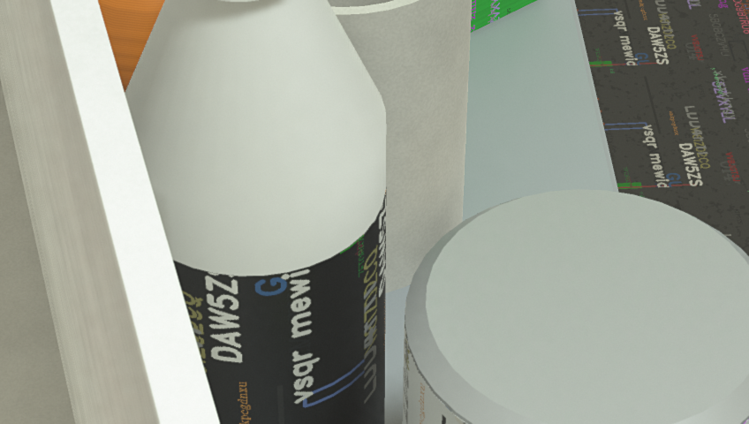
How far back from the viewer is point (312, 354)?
16.36 inches

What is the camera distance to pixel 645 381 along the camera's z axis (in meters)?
0.37

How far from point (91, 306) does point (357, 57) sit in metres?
0.10

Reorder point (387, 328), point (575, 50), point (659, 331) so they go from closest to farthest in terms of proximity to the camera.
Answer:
point (659, 331) < point (387, 328) < point (575, 50)

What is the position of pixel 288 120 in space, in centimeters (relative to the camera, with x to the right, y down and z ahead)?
(-1.6, -1.8, 38.0)

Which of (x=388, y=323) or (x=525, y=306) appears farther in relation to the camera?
(x=388, y=323)

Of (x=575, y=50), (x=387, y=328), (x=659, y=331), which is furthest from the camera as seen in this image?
(x=575, y=50)

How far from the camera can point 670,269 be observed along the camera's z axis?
391 millimetres

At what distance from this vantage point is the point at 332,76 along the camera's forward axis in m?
0.38

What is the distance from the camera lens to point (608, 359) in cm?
37.4

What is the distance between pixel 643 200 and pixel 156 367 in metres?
0.20

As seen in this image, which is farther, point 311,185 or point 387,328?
point 387,328

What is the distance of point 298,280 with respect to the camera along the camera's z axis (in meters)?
0.40

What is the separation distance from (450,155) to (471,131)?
6.7 cm

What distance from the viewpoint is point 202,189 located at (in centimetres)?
38.4

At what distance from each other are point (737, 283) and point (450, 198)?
15.8cm

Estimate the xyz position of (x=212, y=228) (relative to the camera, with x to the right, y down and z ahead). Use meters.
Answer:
(-0.032, 0.003, 0.388)

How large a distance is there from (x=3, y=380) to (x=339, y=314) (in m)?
0.14

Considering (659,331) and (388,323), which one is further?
(388,323)

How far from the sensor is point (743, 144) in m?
1.99

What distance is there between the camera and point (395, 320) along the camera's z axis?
21.03 inches

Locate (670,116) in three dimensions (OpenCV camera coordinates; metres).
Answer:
(0.303, -0.098, 2.026)

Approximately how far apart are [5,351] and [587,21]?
167.2 cm
